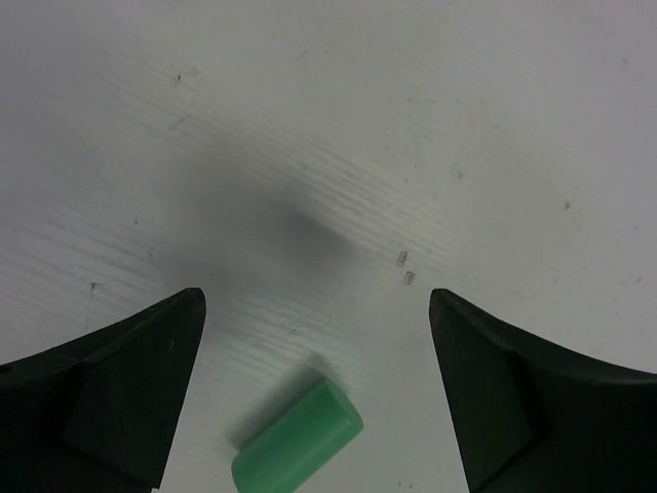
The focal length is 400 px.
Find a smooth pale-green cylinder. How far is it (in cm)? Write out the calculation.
Position in the image: (274, 464)
Opposite edges: (274, 423), (316, 471)
Size in the image = sqrt((316 - 274)^2 + (471 - 423)^2) = 64 px
Real size: about 3.1 cm
Distance = focal length * real size / size in the image = 400 * 3.1 / 64 = 19.4 cm
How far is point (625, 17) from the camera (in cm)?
20.7
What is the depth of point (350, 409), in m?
0.20
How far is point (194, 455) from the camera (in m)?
0.20
